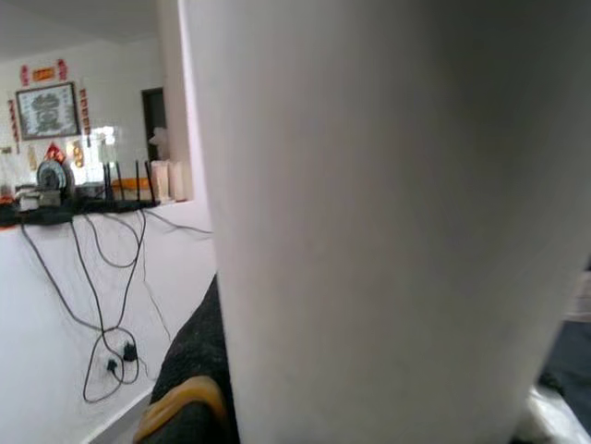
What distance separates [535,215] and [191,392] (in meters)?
0.057

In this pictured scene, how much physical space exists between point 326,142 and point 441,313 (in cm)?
3.0

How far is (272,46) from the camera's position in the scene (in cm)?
4.9

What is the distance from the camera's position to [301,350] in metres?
0.057

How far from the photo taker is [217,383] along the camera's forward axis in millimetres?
61

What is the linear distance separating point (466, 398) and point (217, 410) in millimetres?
39

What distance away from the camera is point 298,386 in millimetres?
58

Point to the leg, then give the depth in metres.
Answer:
(369, 232), 0.052 metres

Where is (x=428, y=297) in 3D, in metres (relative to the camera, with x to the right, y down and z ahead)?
(0.019, 0.012, 0.054)

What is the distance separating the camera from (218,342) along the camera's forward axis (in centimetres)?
6.6

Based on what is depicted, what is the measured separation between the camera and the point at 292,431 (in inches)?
2.52

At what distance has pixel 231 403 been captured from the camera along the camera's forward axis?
0.204 feet

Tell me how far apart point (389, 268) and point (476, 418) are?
3.1 centimetres

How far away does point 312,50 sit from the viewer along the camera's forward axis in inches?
1.87

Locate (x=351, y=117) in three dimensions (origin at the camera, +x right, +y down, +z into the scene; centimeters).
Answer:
(0.7, -1.3, 4.8)
